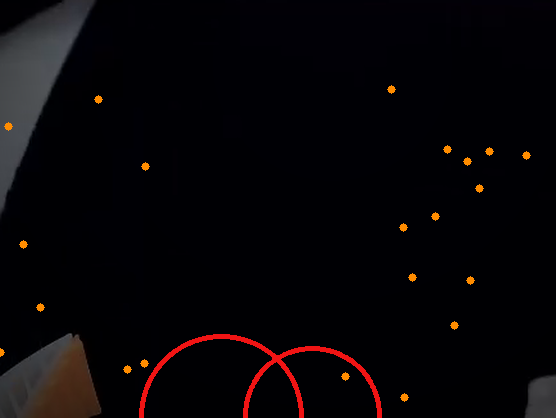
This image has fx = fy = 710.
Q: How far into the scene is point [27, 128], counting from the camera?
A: about 51.9 cm
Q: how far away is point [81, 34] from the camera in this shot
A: about 59.5 cm
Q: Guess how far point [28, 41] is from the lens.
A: about 61.2 cm
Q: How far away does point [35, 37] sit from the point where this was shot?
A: about 61.5 cm
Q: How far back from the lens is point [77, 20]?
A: about 62.8 cm
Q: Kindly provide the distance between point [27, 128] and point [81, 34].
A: about 12.2 cm
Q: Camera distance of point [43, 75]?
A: about 57.0 cm
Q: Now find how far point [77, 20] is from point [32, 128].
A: about 16.1 cm
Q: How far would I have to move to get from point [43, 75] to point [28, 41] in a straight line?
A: about 7.0 cm
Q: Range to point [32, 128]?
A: about 51.9 cm
